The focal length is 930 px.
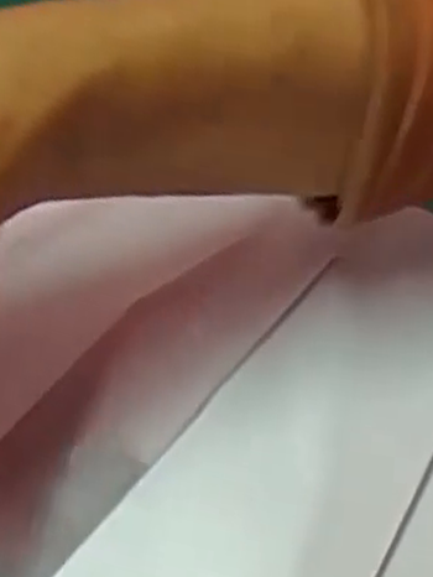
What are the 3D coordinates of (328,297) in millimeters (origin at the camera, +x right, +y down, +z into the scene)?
(36, 4, 310)

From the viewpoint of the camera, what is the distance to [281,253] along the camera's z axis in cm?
31.3

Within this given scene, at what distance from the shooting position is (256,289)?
299 mm

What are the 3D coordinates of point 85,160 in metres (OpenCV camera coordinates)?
(-0.029, -0.027, 0.207)

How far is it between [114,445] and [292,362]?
0.066m

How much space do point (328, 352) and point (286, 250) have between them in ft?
0.131

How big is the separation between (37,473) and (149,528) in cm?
3.3

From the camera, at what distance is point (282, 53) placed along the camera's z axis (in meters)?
0.216

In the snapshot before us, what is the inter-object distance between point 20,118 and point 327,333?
0.148 meters

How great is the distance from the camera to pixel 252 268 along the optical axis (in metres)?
0.303

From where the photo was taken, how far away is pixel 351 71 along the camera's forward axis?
22.8 centimetres

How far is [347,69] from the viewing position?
0.745 ft

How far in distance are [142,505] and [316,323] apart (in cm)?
8.8

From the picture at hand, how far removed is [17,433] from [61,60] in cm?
10.1

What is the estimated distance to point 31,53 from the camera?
0.593 feet

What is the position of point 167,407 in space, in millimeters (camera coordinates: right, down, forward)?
(-14, 34, 265)

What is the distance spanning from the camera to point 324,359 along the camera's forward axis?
0.292 metres

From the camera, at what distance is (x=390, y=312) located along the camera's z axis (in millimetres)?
313
